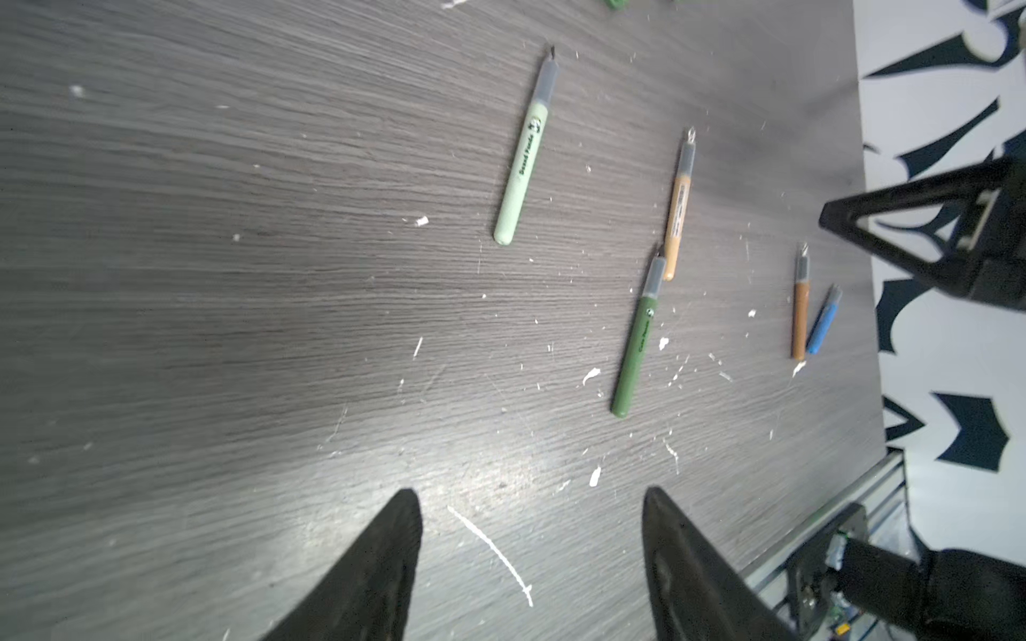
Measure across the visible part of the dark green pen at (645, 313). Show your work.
Real size ≈ 11.1 cm
Opposite edges: (618, 416), (661, 256)
Size in pixels = sqrt((661 - 618)^2 + (416 - 256)^2) = 166 px
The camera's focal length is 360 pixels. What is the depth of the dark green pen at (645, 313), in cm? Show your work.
Distance = focal length * real size / size in pixels = 360 * 11.1 / 166 = 24.1 cm
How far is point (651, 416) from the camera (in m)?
0.261
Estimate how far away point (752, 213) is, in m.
0.356
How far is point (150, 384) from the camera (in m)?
0.124
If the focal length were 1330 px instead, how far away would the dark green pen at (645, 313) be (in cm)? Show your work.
Distance = focal length * real size / size in pixels = 1330 * 11.1 / 166 = 88.9 cm
